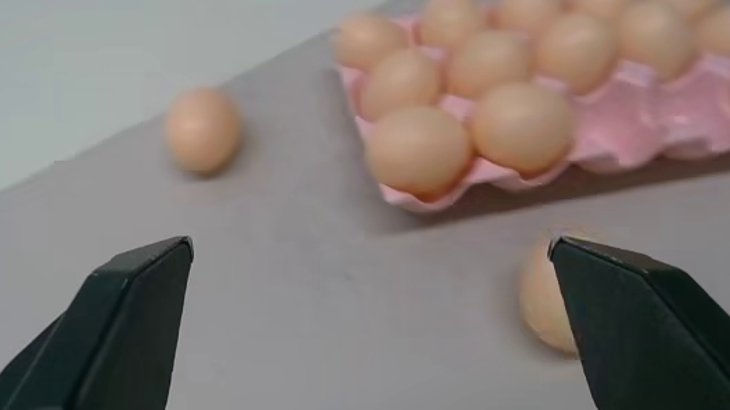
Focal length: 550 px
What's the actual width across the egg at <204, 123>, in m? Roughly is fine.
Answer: 0.04 metres
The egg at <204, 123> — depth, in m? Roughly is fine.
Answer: 0.27 metres
